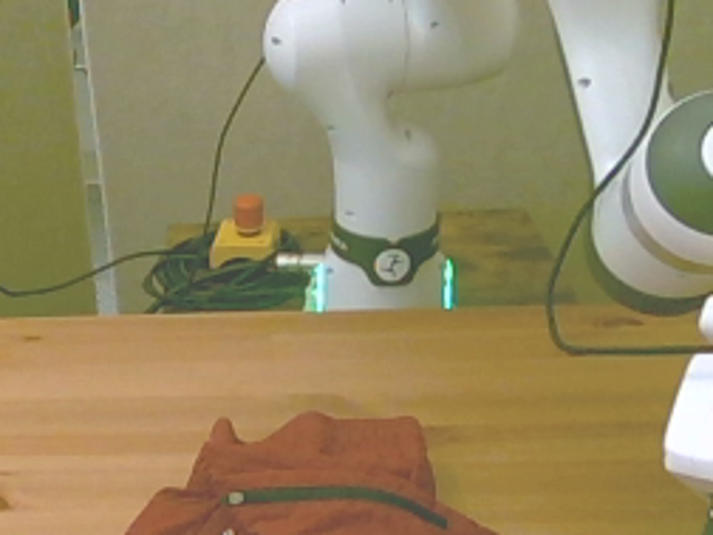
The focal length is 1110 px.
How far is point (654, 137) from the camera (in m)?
0.607
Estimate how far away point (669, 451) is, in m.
0.552
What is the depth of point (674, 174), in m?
0.594
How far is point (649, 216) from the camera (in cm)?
61.5
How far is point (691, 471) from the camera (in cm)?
55.3
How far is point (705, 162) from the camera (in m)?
0.588
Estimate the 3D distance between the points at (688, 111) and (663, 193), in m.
0.047
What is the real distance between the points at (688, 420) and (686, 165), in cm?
14.2
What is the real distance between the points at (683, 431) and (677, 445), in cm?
0.8
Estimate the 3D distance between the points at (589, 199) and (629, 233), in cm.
9.5
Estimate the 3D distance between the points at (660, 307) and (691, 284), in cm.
4.7
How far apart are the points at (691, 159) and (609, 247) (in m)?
0.103
